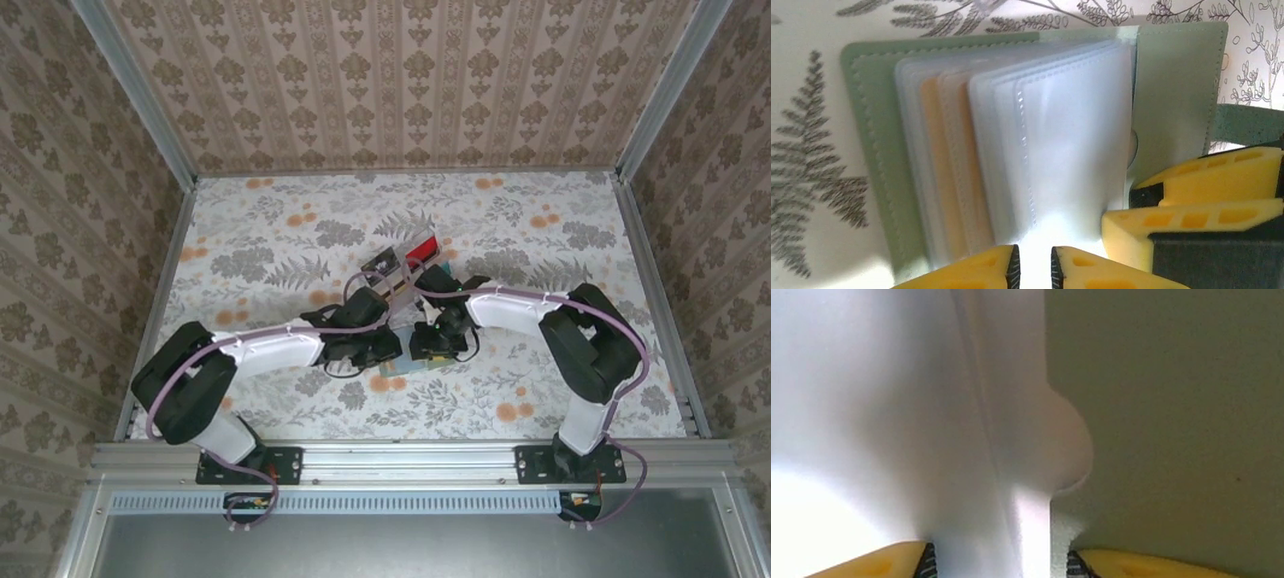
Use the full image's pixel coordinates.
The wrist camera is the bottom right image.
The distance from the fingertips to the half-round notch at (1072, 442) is 3 cm.
